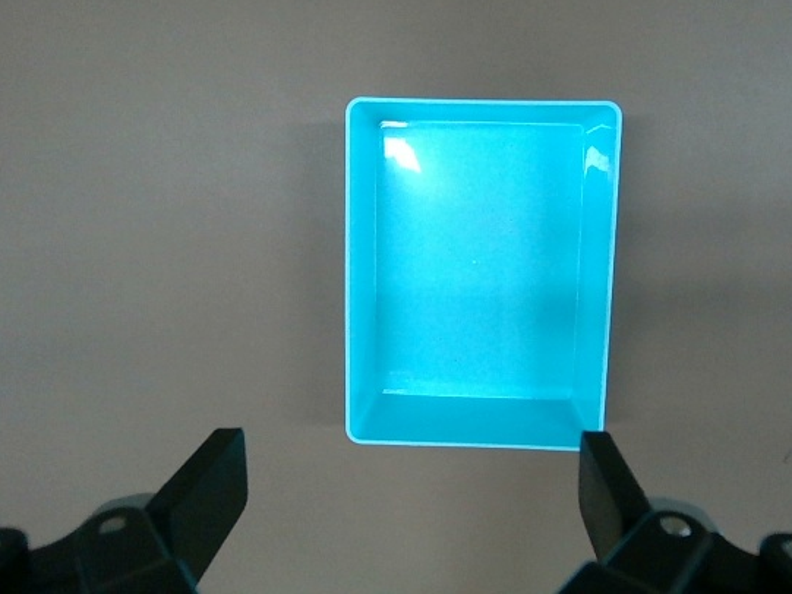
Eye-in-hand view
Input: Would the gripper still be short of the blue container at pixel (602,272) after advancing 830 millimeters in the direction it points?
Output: No.
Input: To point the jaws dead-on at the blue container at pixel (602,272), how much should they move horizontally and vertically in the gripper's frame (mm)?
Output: Right by 156 millimeters, up by 7 millimeters.
